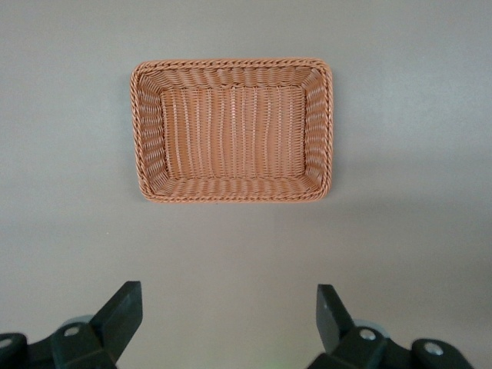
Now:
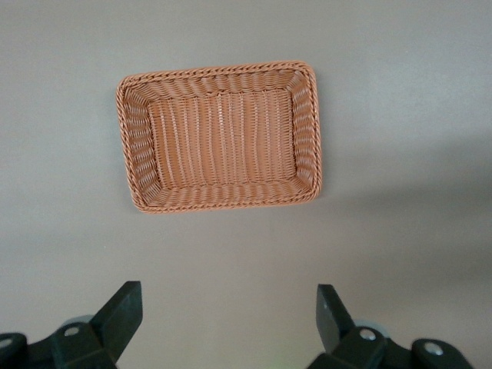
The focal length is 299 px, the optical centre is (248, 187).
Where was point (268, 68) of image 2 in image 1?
[285, 63]
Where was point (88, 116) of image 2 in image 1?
[99, 100]
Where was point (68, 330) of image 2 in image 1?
on the gripper
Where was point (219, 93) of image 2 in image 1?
[233, 86]
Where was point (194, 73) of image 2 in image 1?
[210, 64]
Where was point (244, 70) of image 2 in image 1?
[261, 64]
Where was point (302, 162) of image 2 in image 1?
[312, 161]
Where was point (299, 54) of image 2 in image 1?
[317, 52]
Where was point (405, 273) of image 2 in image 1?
[406, 278]
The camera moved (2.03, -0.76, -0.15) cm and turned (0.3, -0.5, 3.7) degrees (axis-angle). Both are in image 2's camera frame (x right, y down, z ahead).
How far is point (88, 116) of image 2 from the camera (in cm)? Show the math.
Match in image 1: (99, 100)
Lens distortion: small
With the camera's turn undone = (99, 100) rotated by (-0.3, 0.5, -3.7) degrees = (97, 112)
Disparity in x = 97 - 88 = 9 px, too small to triangulate
Depth ~ 57.5 cm
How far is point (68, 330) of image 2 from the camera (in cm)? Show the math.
Match in image 1: it moves with the camera, so can't triangulate
Depth ~ 10.4 cm
